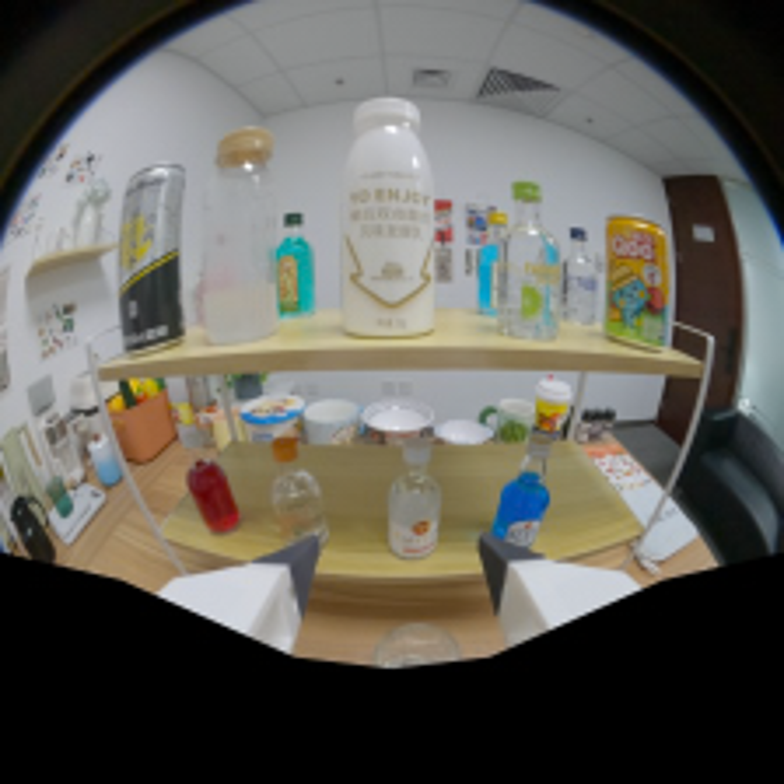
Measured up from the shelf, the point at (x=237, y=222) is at 244 mm.
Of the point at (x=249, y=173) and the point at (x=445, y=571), the point at (x=445, y=571) is lower.
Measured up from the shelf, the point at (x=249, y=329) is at 179 mm.
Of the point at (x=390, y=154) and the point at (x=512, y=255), the point at (x=390, y=154) is higher.
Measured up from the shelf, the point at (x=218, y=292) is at 203 mm.
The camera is 204 mm above the shelf.
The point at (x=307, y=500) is 57 mm above the shelf.
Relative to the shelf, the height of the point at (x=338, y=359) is 166 mm.
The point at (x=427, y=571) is 0 mm above the shelf.
